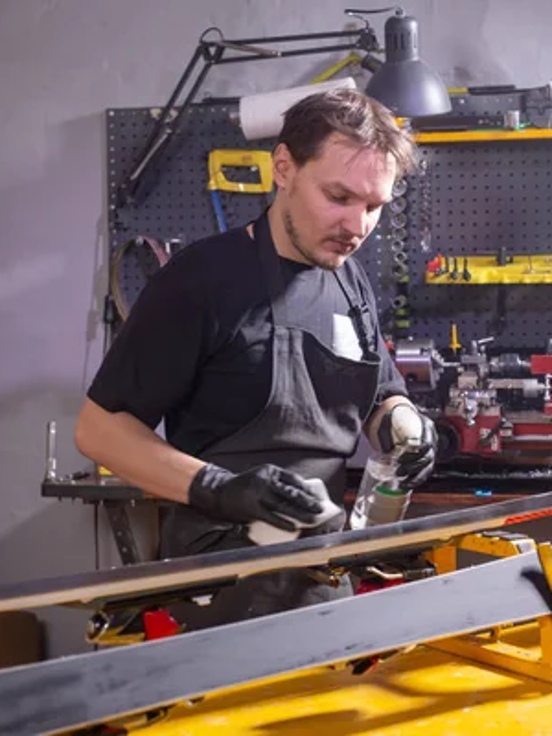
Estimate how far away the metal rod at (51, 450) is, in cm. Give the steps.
Opposite edges: (50, 420), (50, 480)
True size parallel to the image plane ≈ 16.5 cm
Size in pixels = 480 − 420 = 60 px
Focal length ≈ 1130 px
Depth = focal length × true size / size in pixels = 1130 × 16.5 / 60 = 310.8 cm
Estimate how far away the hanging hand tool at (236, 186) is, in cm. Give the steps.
Opposite edges: (222, 148), (222, 231)
True size parallel to the image plane ≈ 24.5 cm
Size in pixels = 231 − 148 = 83 px
Depth = focal length × true size / size in pixels = 1130 × 24.5 / 83 = 333.6 cm
